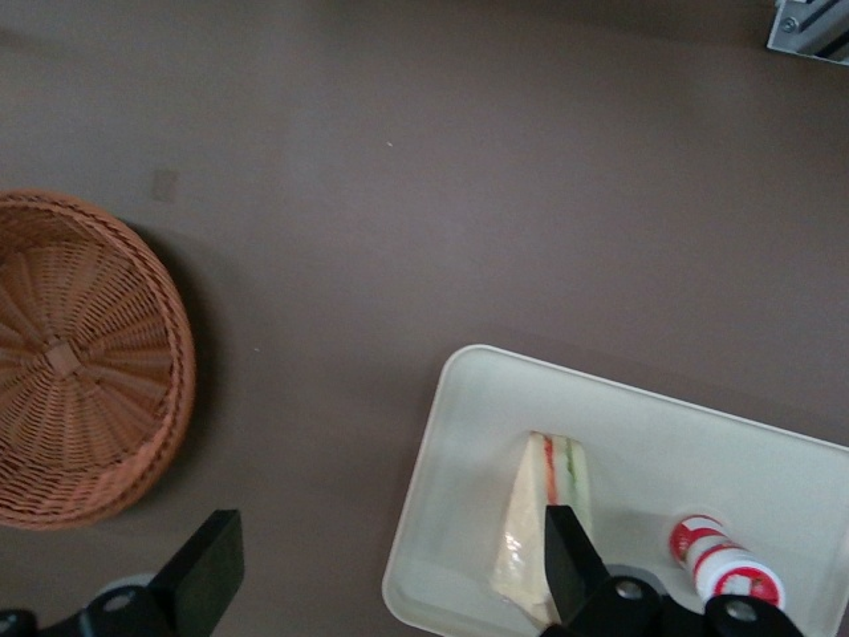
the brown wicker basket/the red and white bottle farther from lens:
The brown wicker basket.
